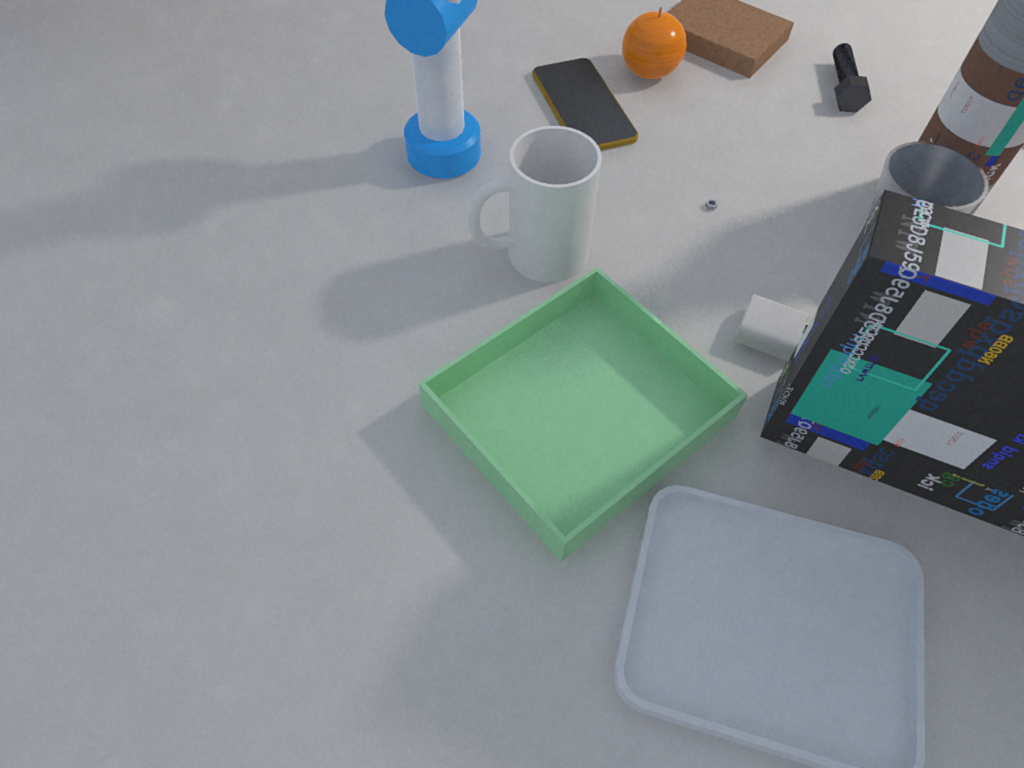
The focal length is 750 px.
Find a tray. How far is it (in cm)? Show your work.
Position in the image: (580, 408)
Endpoints: (517, 318), (654, 484)
Size in pixels = √((654 − 517)² + (484 − 318)²) = 215 px
Actual size ≈ 16.6 cm
Depth = focal length × actual size ÷ size in pixels = 750 × 16.6 ÷ 215 = 57.9 cm
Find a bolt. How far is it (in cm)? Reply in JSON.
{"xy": [849, 81], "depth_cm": 75.4}
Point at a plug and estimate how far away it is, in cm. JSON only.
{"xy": [771, 327], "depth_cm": 59.1}
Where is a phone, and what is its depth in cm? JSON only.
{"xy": [584, 102], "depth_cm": 76.6}
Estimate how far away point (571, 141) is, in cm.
59.7
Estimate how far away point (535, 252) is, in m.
0.615
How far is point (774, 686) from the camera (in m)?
0.461
